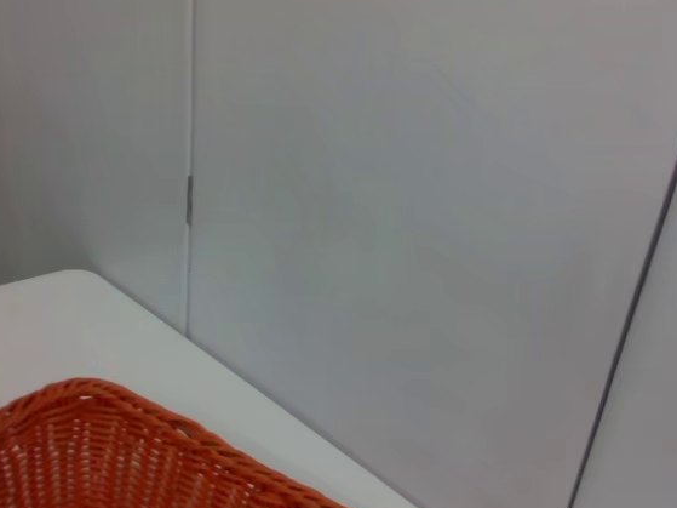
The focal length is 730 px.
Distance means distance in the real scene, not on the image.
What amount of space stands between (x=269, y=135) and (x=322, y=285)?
12.2cm

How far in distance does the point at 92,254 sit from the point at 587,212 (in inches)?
23.49

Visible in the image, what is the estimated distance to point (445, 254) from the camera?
46.6cm

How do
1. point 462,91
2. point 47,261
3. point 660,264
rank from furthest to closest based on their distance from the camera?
point 47,261
point 462,91
point 660,264

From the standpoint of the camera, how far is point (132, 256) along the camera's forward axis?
0.764 m

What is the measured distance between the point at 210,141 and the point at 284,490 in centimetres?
31.5

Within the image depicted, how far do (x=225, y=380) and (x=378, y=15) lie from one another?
35.2 centimetres

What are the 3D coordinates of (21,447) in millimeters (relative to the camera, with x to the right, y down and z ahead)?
(-190, 116, 448)

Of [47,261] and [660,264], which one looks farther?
[47,261]

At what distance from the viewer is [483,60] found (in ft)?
1.362

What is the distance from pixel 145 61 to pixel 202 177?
118mm

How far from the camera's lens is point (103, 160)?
2.487 feet

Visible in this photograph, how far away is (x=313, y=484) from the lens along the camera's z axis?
1.801ft

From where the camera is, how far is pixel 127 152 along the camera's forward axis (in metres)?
0.719

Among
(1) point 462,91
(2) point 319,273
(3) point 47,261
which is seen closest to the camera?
(1) point 462,91

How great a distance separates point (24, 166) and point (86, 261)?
155mm

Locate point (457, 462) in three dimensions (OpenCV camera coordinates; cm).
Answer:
(8.2, 14.3, 50.2)

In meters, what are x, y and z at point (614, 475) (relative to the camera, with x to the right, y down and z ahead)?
(0.157, 0.126, 0.415)

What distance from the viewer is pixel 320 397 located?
23.37 inches

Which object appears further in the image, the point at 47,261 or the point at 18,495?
the point at 47,261

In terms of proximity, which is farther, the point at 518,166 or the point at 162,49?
the point at 162,49

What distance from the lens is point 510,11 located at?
0.397 metres

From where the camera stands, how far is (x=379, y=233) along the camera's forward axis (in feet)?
1.653
